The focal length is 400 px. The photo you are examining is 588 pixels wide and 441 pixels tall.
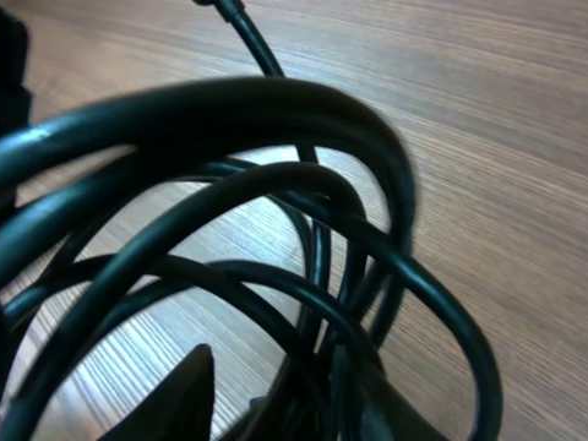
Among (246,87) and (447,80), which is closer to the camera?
(246,87)

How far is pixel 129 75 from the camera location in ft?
1.575

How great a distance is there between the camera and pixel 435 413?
26.4 centimetres

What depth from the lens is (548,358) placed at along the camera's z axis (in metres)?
0.248

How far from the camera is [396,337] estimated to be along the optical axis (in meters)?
0.285

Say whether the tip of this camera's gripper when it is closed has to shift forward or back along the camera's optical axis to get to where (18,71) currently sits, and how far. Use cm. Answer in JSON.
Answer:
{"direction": "forward", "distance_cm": 2.3}

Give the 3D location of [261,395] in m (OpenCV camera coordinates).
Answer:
(-0.026, 0.139, 0.314)

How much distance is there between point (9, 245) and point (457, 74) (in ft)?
1.092

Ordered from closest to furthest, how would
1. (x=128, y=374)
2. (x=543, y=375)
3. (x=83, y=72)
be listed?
1. (x=543, y=375)
2. (x=128, y=374)
3. (x=83, y=72)

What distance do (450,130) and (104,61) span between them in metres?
0.442

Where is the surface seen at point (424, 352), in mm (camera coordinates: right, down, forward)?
(89, 90, 276)

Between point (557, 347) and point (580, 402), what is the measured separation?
0.031 meters

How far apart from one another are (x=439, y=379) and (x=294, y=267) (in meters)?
0.132

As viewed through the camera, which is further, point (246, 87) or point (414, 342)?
point (414, 342)

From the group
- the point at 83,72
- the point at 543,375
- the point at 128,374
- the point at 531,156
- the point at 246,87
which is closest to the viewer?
the point at 246,87

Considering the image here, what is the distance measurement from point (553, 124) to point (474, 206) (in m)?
0.076

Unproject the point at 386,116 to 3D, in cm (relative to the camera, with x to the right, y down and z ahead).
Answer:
(7.6, -8.5, 33.0)

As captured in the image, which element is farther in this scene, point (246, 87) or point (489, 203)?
point (489, 203)

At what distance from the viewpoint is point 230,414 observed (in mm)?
321

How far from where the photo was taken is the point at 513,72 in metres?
0.298

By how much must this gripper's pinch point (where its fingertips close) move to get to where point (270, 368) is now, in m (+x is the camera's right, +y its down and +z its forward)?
(-0.015, 0.083, 0.222)

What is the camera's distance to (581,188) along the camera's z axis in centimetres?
26.3

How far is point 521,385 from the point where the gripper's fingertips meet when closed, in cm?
22.2

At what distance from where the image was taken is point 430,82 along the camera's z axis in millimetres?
321

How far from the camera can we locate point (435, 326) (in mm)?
276

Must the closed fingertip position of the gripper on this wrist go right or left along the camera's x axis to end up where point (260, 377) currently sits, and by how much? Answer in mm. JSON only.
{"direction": "left", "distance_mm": 23}

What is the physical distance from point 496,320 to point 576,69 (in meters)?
0.183
